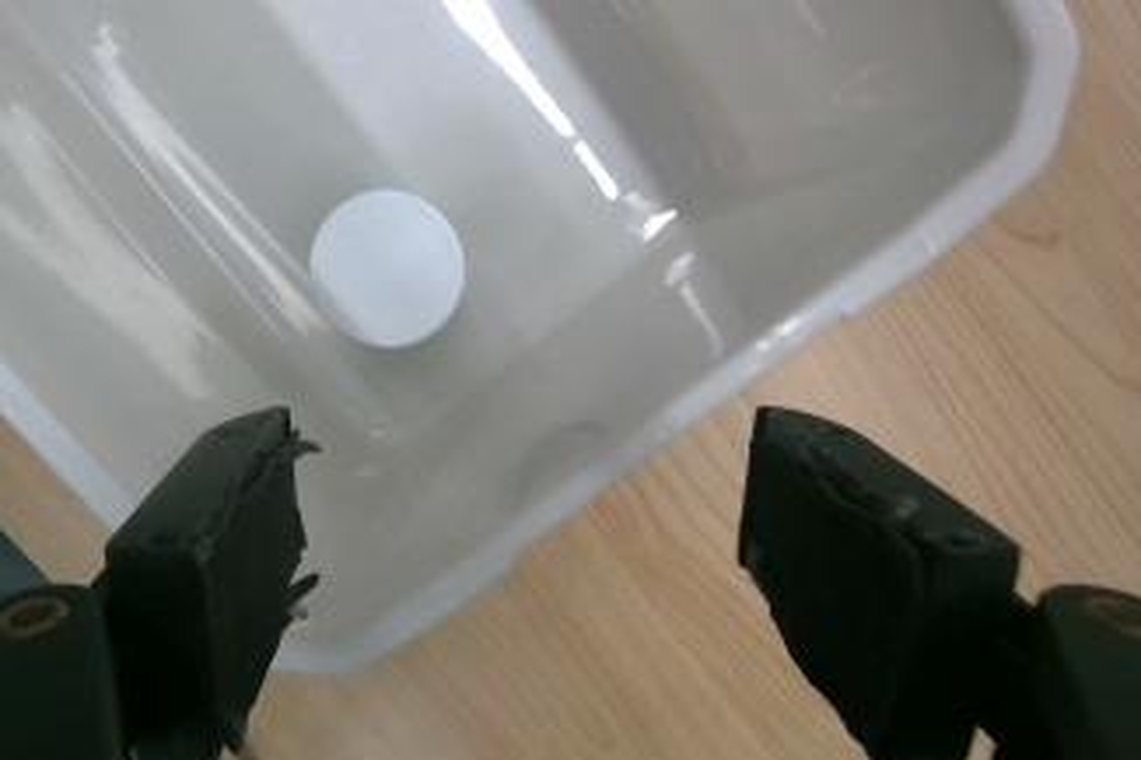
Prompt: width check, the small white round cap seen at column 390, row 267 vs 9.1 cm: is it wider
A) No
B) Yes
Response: A) No

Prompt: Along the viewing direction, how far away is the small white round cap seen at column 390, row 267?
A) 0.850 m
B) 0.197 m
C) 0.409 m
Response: B) 0.197 m

